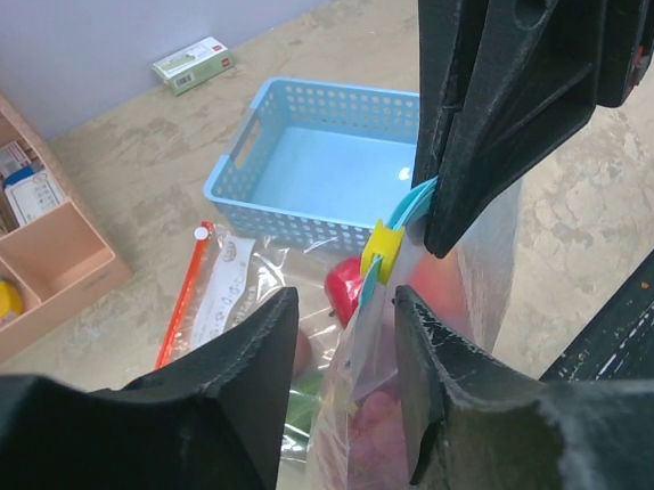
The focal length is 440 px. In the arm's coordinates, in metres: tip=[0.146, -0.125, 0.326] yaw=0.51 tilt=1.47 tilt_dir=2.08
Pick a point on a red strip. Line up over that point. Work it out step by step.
Red strip: pixel (198, 255)
Where the gripper would land: (376, 454)
Offset right in the image ≈ -0.205 m
Offset up in the image ≈ 0.210 m
Image right, in the arm's axes = (cos(yaw), sin(yaw)) = (cos(0.51), sin(0.51)) = (0.873, 0.488)
Image up, in the arm's axes = (-sin(yaw), cos(yaw)) = (-0.488, 0.873)
Move = offset right × image right + offset up × image up = -0.205 × (0.873, 0.488) + 0.210 × (-0.488, 0.873) = (-0.281, 0.083) m
Goal = tip + move = (0.146, -0.125) + (-0.281, 0.083) = (-0.135, -0.042) m
Length of the move = √((-0.281)² + 0.083²) = 0.293 m
Lined up already (within 0.02 m)? 0.293 ≥ 0.02, so no
